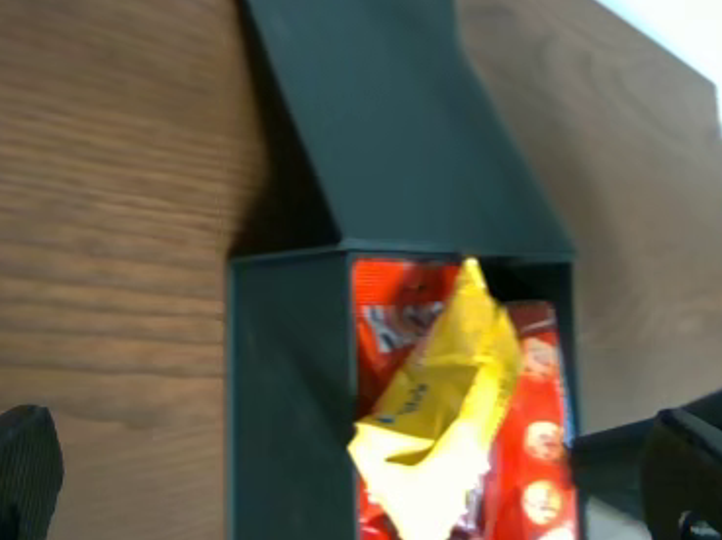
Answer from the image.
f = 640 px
> Swiping the lid at (x=429, y=188) away from the gripper: right or left, from the camera's view?
right
> Should someone push the lid at (x=429, y=188) leftward, as the camera sees it, to bring it within the gripper's reach?
yes
